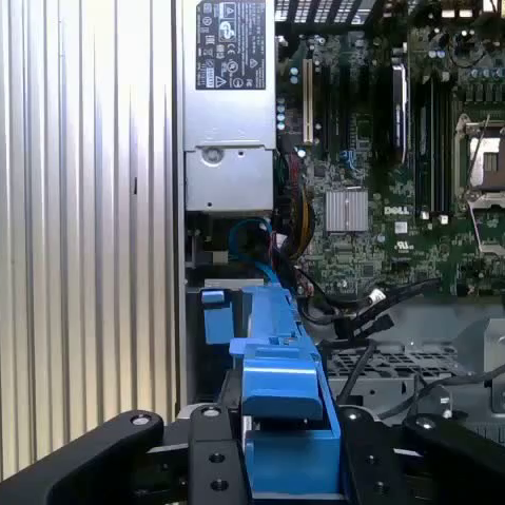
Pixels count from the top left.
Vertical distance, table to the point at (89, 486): 0.378 metres
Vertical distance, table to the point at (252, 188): 0.165 metres
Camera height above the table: 0.465 metres
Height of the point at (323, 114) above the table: 0.025 metres
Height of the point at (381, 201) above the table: 0.020 metres
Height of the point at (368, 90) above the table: 0.023 metres
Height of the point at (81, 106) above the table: 0.000 metres
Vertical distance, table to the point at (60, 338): 0.000 metres
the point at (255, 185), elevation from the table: 0.165 metres
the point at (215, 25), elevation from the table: 0.166 metres
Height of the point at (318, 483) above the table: 0.367 metres
